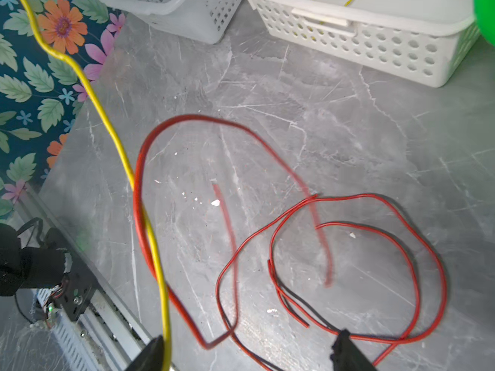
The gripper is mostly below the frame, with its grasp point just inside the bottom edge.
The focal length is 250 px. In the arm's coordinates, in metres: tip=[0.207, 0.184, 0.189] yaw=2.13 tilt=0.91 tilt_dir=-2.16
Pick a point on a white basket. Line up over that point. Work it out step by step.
White basket: pixel (409, 33)
Going straight down, the gripper lands at: (330, 323)
Offset right in the image: about 0.099 m
Offset up in the image: about 0.212 m
Image right, in the arm's axes = (cos(yaw), sin(yaw)) = (cos(2.13), sin(2.13)) = (-0.531, 0.848)
Image up, in the arm's axes = (-sin(yaw), cos(yaw)) = (-0.848, -0.531)
Move = offset right * image right + offset up * image up = 0.099 * (-0.531, 0.848) + 0.212 * (-0.848, -0.531) = (-0.232, -0.029) m
Target = tip + move = (0.207, 0.184) + (-0.232, -0.029) = (-0.025, 0.155) m
Length of the move = sqrt((-0.232)^2 + (-0.029)^2) = 0.234 m
Lined up already (within 0.02 m)? 0.234 >= 0.02, so no
